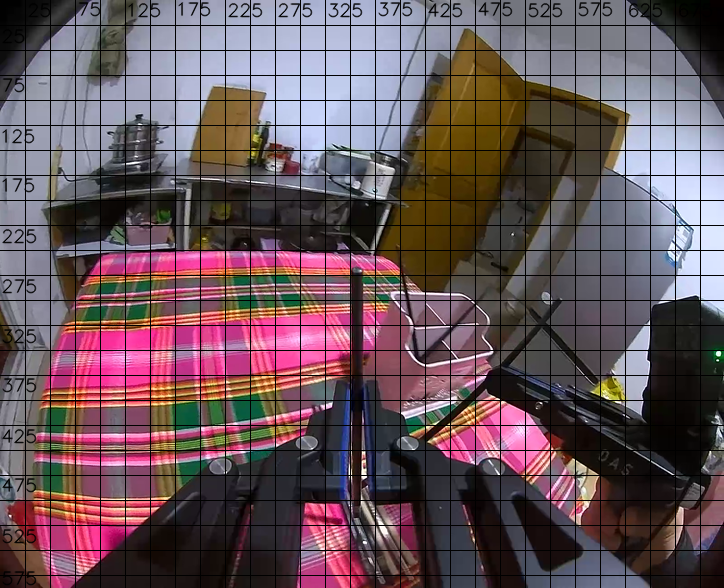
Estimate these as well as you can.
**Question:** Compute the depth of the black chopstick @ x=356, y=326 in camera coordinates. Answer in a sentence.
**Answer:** The black chopstick @ x=356, y=326 lies at roughly 108 mm from the camera.

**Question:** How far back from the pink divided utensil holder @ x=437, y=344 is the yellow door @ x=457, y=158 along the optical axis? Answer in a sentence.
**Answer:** From the camera, the yellow door @ x=457, y=158 is more distant than the pink divided utensil holder @ x=437, y=344 by 1115 mm.

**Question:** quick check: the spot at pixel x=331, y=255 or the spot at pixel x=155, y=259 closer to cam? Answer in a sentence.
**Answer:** Between the spot at pixel x=331, y=255 and the spot at pixel x=155, y=259, the one more in the foreground is the spot at pixel x=155, y=259.

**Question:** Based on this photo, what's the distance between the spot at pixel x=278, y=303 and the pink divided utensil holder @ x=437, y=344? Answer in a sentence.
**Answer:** Taking depth into account, the spot at pixel x=278, y=303 and the pink divided utensil holder @ x=437, y=344 are 274 mm apart.

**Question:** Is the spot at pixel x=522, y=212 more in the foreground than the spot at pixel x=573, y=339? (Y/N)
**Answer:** N

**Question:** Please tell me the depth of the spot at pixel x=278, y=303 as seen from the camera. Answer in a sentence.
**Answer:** In this image, the depth of the spot at pixel x=278, y=303 is roughly 469 mm.

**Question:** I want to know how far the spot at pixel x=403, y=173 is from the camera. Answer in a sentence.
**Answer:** Looking through the camera, the spot at pixel x=403, y=173 is about 1316 mm away.

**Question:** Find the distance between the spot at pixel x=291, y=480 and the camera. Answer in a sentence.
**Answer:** The z-distance from the camera to the spot at pixel x=291, y=480 is 62 mm.

